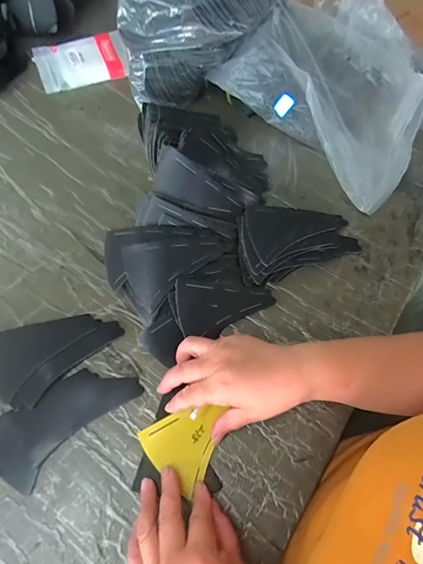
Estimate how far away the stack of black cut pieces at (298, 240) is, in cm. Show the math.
Edges: (238, 252), (360, 245)
Actual size ~ 16.5 cm
Apparent size = sqrt((360 - 238)**2 + (252 - 245)**2) = 122 px
Focal length ~ 350 px
Depth = focal length * actual size / apparent size = 350 * 16.5 / 122 = 47.3 cm
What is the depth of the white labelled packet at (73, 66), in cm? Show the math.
Edges: (38, 71), (125, 53)
Actual size ~ 16.1 cm
Apparent size = sqrt((125 - 38)**2 + (71 - 53)**2) = 89 px
Depth = focal length * actual size / apparent size = 350 * 16.1 / 89 = 63.3 cm
